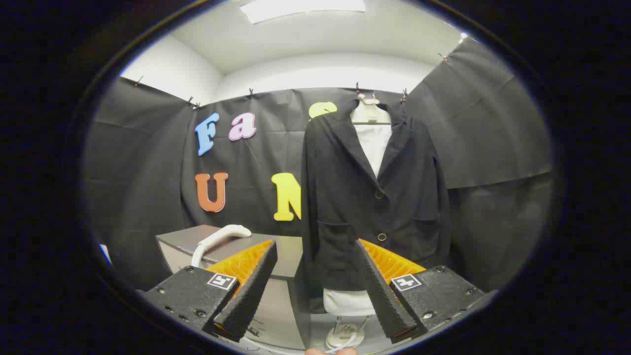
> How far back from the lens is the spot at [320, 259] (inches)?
15.2
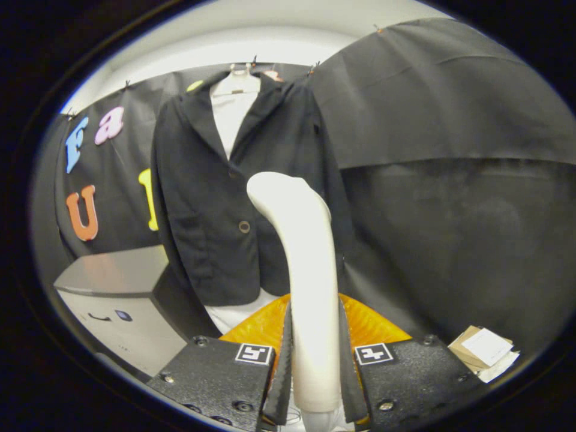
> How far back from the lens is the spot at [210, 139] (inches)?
13.2
